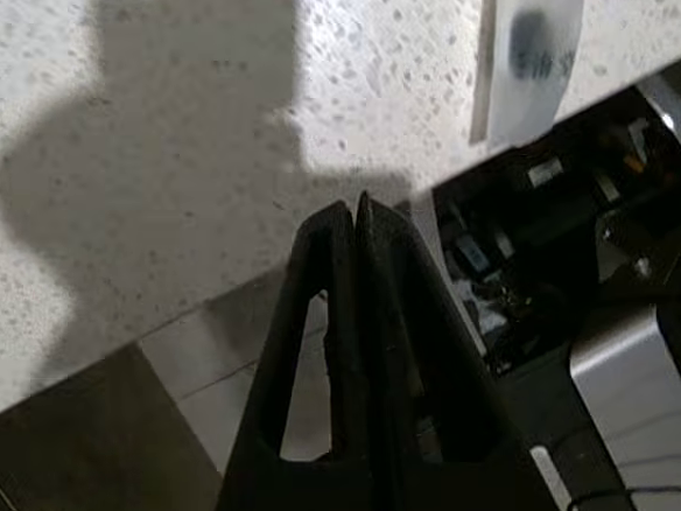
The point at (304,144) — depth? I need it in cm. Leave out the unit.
28.2
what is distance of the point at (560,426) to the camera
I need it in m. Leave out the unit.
0.410
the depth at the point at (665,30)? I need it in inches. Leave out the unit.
11.3
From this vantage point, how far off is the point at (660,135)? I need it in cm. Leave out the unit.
113.2
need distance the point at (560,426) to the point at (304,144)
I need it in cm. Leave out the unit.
22.6
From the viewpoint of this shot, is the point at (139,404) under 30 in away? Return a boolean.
False
